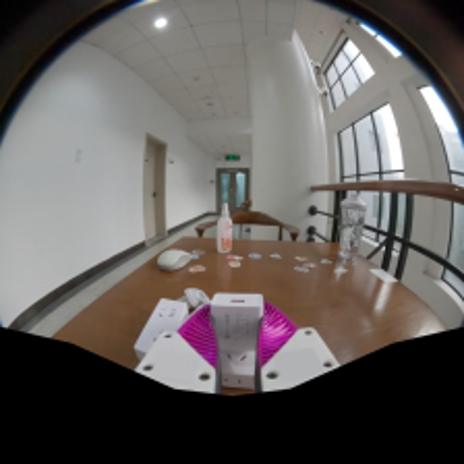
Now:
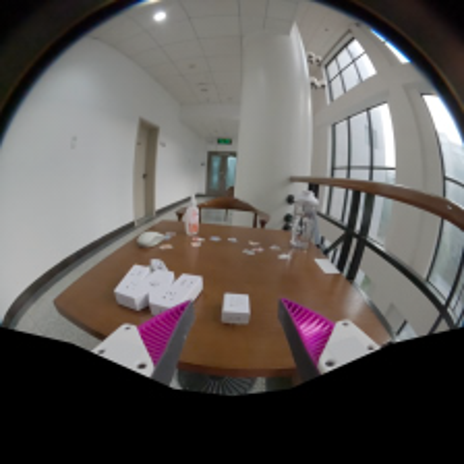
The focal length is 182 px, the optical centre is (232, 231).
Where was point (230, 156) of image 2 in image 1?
[239, 172]
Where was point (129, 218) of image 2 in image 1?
[140, 238]
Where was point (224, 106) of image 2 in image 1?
[231, 121]
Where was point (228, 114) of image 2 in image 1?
[235, 129]
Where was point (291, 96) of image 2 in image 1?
[302, 103]
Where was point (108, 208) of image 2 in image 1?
[118, 227]
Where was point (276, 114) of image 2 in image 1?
[290, 122]
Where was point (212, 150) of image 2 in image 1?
[220, 167]
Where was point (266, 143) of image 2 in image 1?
[283, 153]
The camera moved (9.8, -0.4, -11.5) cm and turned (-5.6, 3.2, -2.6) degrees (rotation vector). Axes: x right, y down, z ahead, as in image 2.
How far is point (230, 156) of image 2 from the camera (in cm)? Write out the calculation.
Same point in image 1: (239, 172)
Lens distortion: too large to triangulate
Depth ~ 699.4 cm
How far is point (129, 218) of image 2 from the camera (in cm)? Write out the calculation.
Same point in image 1: (140, 238)
Lens distortion: too large to triangulate
Depth ~ 288.1 cm
